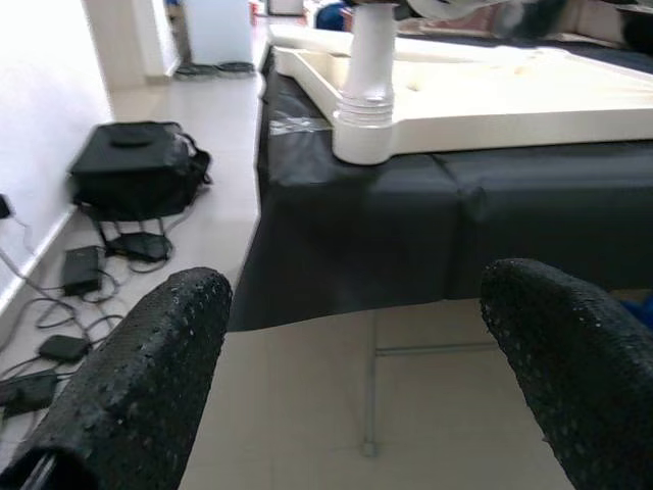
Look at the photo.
Query: Taking depth into account, what's the distance between the point at column 405, row 231 and the black cloth at column 408, row 224? (Unit: cm)
Result: 0.6 cm
Query: What depth does the camera see the black cloth at column 408, row 224 at? (Unit: cm)
Result: 32.6 cm
Query: What depth does the camera see the point at column 51, row 325 at? (Unit: cm)
Result: 112.9 cm
